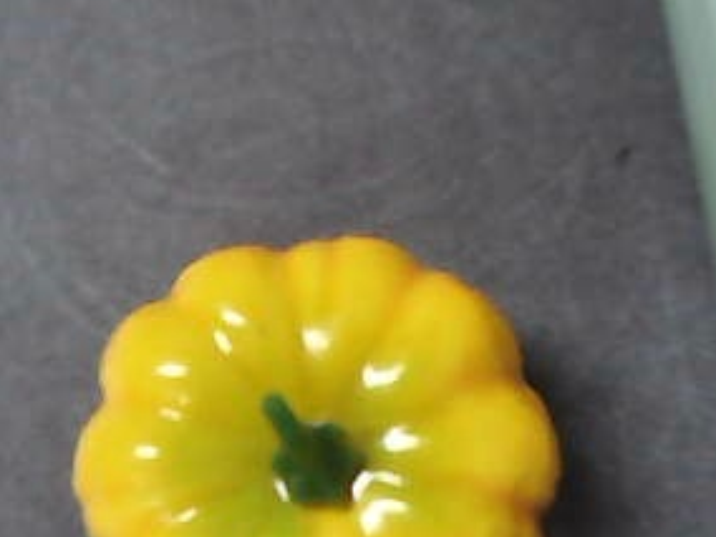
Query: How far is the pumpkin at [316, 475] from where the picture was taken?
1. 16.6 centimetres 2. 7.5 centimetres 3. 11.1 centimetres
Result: 1
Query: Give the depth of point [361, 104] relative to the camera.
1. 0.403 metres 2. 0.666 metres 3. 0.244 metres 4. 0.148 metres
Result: 3
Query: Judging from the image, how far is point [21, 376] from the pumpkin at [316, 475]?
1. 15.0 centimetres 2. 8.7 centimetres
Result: 2
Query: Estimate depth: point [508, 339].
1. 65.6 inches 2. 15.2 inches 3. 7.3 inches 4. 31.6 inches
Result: 3
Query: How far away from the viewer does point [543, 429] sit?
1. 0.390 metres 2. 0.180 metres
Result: 2
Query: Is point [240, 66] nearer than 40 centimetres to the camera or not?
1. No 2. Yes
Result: 2
